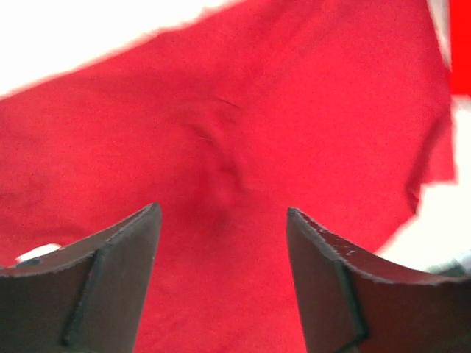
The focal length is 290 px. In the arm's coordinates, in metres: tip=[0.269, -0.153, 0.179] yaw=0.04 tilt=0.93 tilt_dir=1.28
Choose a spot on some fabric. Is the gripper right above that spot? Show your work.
Fabric: at (267, 107)
Where the gripper would land: (166, 191)
Error right in the image ≈ 0.117 m
Error up in the image ≈ 0.099 m
Image right, in the arm's axes = (cos(yaw), sin(yaw)) = (cos(0.04), sin(0.04)) = (0.999, 0.040)
Image up, in the arm's axes = (-sin(yaw), cos(yaw)) = (-0.040, 0.999)
Move = error right × image right + error up × image up = 0.117 × (0.999, 0.040) + 0.099 × (-0.040, 0.999) = (0.113, 0.104) m
Target = tip + move = (0.269, -0.153) + (0.113, 0.104) = (0.382, -0.049) m
Distance to move = √(0.113² + 0.104²) = 0.154 m
Lined up (within 0.02 m)? 0.154 ≥ 0.02, so no
